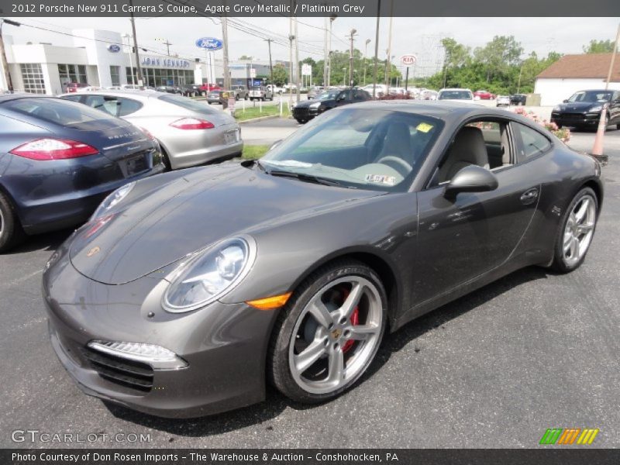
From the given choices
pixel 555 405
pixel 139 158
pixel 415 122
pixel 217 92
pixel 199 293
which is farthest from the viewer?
pixel 217 92

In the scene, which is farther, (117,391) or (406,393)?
(406,393)

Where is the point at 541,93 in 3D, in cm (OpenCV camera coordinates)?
(2966, -1784, 5741)

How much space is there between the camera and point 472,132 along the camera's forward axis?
2.94 metres

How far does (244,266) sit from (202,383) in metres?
0.48

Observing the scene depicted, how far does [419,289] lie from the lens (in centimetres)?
246

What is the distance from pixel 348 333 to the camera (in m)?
2.20

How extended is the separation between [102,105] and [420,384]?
6547mm

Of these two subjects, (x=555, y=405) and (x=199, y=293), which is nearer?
(x=199, y=293)

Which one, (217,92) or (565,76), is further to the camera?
(565,76)

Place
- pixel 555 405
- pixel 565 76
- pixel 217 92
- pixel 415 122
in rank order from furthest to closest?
pixel 565 76, pixel 217 92, pixel 415 122, pixel 555 405

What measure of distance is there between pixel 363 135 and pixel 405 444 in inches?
77.2

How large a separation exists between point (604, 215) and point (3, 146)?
6.40 meters

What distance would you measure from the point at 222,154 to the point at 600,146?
7.23 metres

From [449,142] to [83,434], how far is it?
94.6 inches

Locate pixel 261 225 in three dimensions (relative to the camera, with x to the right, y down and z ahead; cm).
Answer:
(-22, -3, 203)

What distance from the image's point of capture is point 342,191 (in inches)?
96.7

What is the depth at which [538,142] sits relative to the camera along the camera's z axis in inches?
132

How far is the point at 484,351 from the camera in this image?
261 cm

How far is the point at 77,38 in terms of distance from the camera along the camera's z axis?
2223 inches

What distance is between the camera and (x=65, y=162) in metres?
3.93

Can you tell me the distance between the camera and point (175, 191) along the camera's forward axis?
2.70 meters

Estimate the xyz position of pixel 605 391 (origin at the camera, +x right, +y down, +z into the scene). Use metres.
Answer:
(1.49, 0.81, 2.26)
